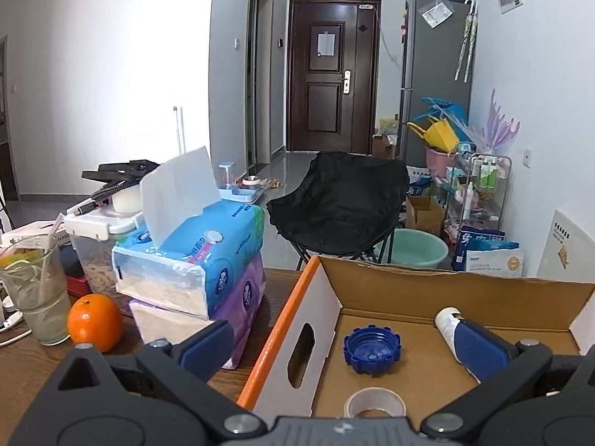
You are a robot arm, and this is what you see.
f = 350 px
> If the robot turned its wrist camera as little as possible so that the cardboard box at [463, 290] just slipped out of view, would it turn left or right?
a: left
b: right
a: left
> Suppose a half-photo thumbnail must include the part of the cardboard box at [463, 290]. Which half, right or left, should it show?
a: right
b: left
a: right
